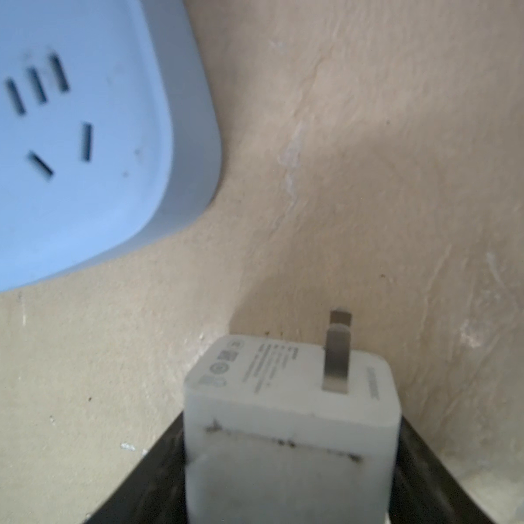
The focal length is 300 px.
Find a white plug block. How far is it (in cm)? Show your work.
Location: (292, 446)
Edge pixels: (184, 429), (398, 429)
Apparent size = 398 − 184 = 214 px
Actual size ≈ 5.0 cm
Depth = focal length × actual size / apparent size = 300 × 5.0 / 214 = 7.0 cm
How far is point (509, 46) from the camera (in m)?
0.073
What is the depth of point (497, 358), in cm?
8.7
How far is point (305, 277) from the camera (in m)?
0.091
